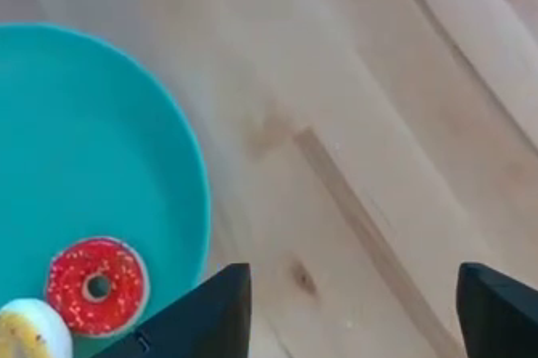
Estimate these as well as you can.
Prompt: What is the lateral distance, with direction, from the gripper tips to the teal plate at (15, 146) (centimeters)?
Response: left by 17.4

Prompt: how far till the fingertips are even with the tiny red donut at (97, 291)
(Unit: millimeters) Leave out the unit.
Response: 131

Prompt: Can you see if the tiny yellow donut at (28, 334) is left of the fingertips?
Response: yes

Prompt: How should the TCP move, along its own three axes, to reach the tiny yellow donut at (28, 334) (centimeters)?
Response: left by 14.3, down by 8.5 and forward by 10.6

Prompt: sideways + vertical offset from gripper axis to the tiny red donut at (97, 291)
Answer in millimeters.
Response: left by 120 and down by 76

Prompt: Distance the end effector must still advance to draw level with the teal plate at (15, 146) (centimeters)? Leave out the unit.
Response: 17.7

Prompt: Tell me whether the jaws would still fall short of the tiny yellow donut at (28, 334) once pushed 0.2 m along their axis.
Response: no

